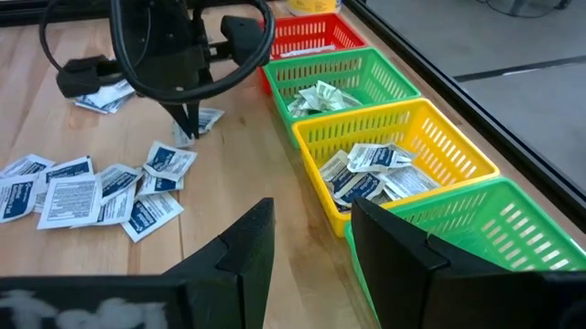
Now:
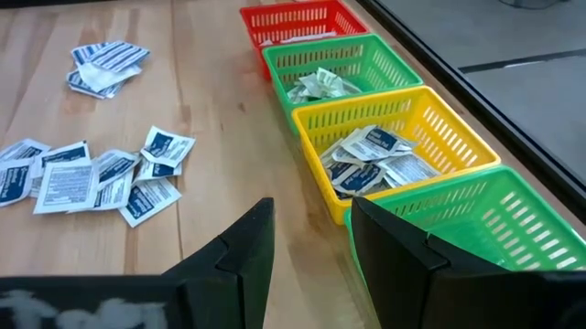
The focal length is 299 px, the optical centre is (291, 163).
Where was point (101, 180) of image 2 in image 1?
[104, 195]
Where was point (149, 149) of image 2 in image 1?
[152, 163]
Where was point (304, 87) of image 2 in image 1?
[304, 100]
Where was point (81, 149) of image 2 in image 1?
[85, 164]
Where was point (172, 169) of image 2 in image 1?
[174, 183]
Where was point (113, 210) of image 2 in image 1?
[116, 225]
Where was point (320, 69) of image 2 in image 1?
[319, 82]
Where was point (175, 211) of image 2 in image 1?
[177, 225]
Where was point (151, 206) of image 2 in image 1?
[153, 221]
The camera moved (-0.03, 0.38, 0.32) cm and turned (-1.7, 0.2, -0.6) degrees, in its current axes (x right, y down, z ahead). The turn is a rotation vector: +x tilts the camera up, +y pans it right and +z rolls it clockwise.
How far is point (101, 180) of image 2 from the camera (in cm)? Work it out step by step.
Match in image 1: (104, 195)
Lens distortion: small
Without the rotation = (104, 195) rotated by (1.7, -0.2, 0.6) degrees = (103, 184)
Parallax in y = 184 - 180 = 4 px, too small to triangulate
Depth ≈ 27.9 cm
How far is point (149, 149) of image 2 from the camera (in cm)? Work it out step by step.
Match in image 1: (152, 163)
Lens distortion: small
Without the rotation = (152, 163) rotated by (1.7, -0.2, 0.6) degrees = (151, 153)
Parallax in y = 153 - 149 = 4 px, too small to triangulate
Depth ≈ 30.8 cm
